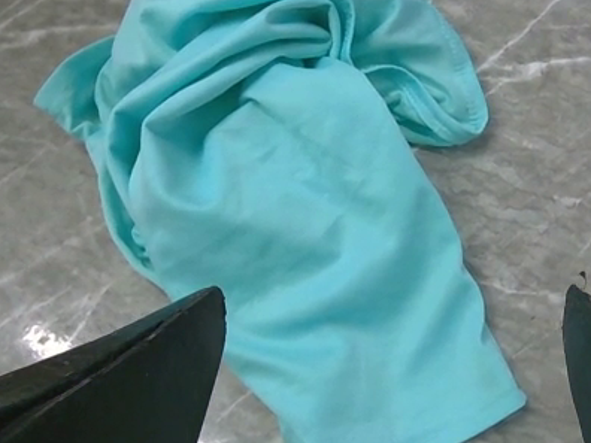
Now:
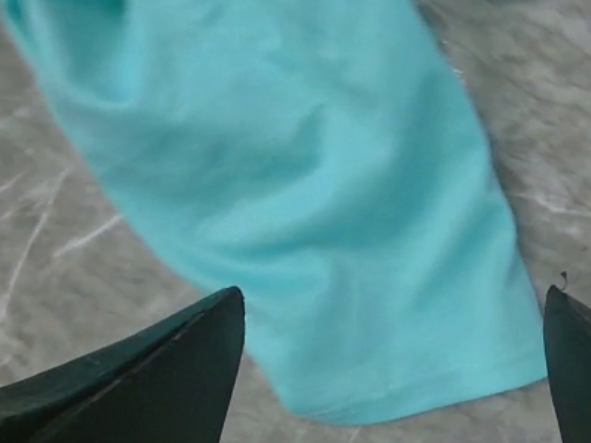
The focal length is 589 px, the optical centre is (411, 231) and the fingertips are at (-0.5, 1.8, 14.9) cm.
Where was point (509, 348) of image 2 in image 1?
[490, 391]
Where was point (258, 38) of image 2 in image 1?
[298, 171]
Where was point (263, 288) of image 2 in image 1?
[292, 357]
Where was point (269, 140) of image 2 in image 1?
[306, 237]
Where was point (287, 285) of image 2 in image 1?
[311, 354]
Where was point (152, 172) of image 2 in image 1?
[213, 262]
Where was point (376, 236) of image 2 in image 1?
[379, 315]
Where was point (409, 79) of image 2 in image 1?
[409, 190]
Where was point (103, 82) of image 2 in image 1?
[189, 194]
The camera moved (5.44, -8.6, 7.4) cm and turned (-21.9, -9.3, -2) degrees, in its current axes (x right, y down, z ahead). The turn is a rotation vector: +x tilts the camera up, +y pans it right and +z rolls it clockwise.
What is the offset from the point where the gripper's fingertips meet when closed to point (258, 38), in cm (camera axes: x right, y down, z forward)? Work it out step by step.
In image 1: (298, 171)
Lens distortion: small
Corrected for the turn = (298, 171) rotated by (21.9, 9.3, 2) degrees = (395, -78)
Disparity in x = 395 − 258 = 137 px
Pixels from centre = 395 − 411 = -16 px
Depth = (focal length × move right − pixels from centre × move ahead) ÷ disparity = (589 × 5.44 − (-16) × 7.4) ÷ 137 = (3204.16 − (-118.4)) ÷ 137 = 3322.56 ÷ 137 = 24.3 cm
Right of the camera = (x − centre x) × depth ÷ focal length = (258 − 411) × 24.3 ÷ 589 = -6.3 cm
Down from the camera = (y − centre y) × depth ÷ focal length = (38 − 231) × 24.3 ÷ 589 = -8.0 cm
Offset = (right, down, depth) − fingertips = (-6.3, -8.0, 24.3) − (-0.5, 1.8, 14.9) = (-5.8, -9.8, 9.4) cm
Would closing now pinch that exact spot? no
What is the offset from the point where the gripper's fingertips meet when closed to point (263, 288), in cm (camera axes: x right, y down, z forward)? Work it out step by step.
In image 1: (292, 357)
Lens distortion: small
Corrected for the turn = (292, 357) rotated by (21.9, 9.3, 2) degrees = (390, 126)
Disparity in y = 126 − 288 = -162 px
Pixels from centre = 126 − 231 = -105 px
Depth = (focal length × move down − pixels from centre × move ahead) ÷ disparity = (589 × (-8.6) − (-105) × 7.4) ÷ (-162) = (-5065.4 − (-777)) ÷ (-162) = -4288.4 ÷ (-162) = 26.5 cm
Right of the camera = (x − centre x) × depth ÷ focal length = (263 − 411) × 26.5 ÷ 589 = -6.7 cm
Down from the camera = (y − centre y) × depth ÷ focal length = (288 − 231) × 26.5 ÷ 589 = 2.6 cm
Offset = (right, down, depth) − fingertips = (-6.7, 2.6, 26.5) − (-0.5, 1.8, 14.9) = (-6.2, 0.8, 11.6) cm
Would closing now pinch that exact spot? no
